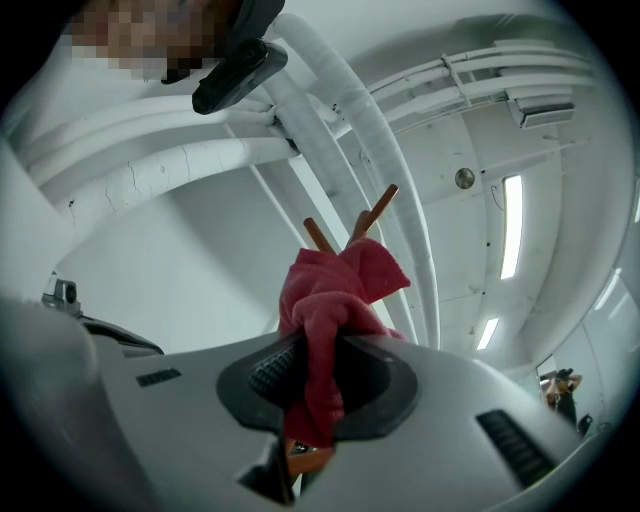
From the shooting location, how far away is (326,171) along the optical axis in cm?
52.9

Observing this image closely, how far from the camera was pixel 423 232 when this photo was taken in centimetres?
55.4

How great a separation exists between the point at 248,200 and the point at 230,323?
0.484 m

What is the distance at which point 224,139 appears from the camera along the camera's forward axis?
0.291 meters

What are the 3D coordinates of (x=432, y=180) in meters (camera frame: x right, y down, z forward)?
(1.286, -0.844, 1.380)

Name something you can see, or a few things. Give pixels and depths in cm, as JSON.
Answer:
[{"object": "cloth", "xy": [335, 290], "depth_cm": 10.0}]

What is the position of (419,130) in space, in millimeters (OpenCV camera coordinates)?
(1058, -1315, 1150)

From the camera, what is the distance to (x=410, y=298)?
81.24 inches

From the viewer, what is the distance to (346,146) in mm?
1223

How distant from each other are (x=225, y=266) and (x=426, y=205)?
2.044 m

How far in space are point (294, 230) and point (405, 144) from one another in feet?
5.266

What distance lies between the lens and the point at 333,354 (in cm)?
9.2

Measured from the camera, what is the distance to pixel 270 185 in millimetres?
692

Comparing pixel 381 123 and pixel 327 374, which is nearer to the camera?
pixel 327 374

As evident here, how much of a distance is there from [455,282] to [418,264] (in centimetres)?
213.1

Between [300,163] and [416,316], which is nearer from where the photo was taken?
[300,163]

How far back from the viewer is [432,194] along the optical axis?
145.7cm

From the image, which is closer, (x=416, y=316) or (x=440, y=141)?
(x=440, y=141)
